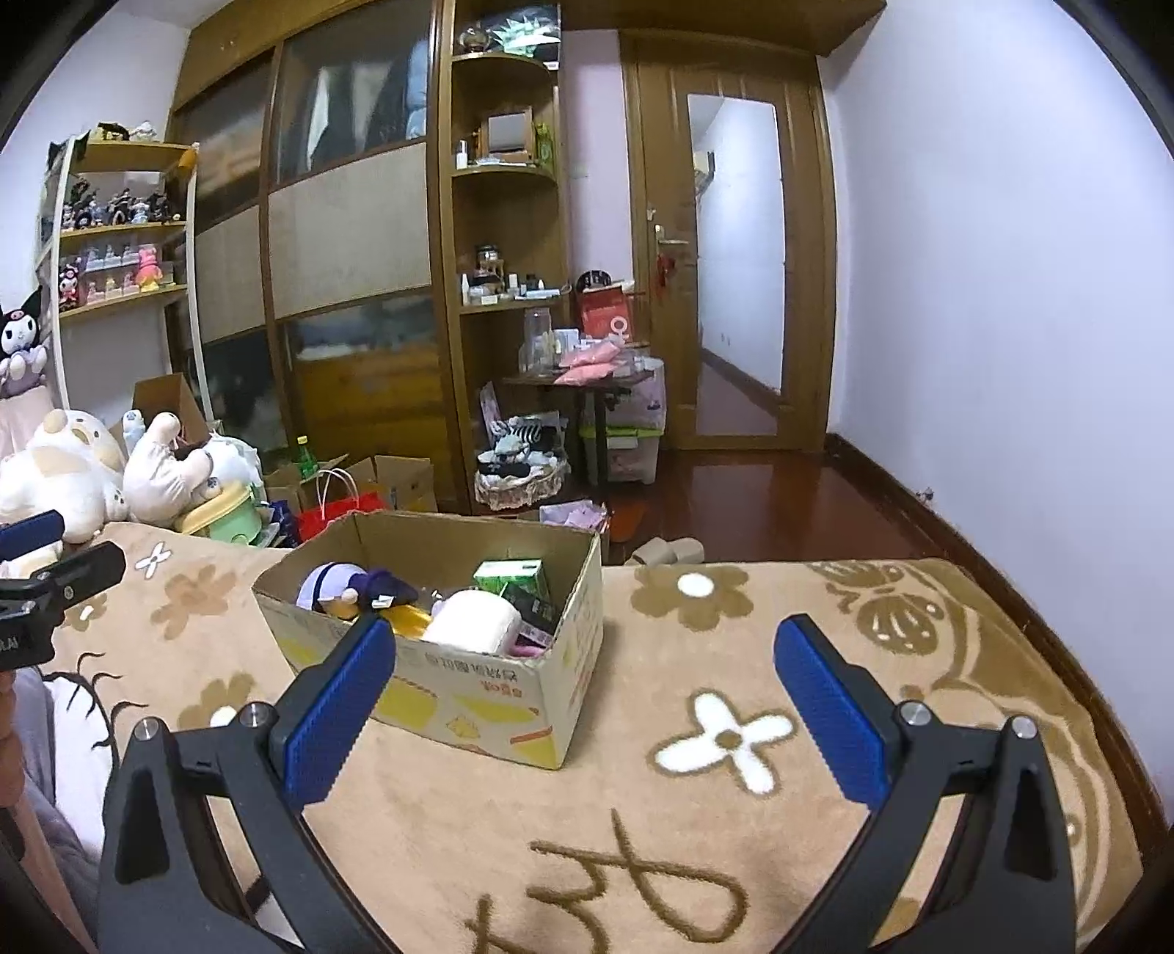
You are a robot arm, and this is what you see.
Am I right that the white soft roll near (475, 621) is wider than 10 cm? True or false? false
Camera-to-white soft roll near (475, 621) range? approximately 24.4 cm
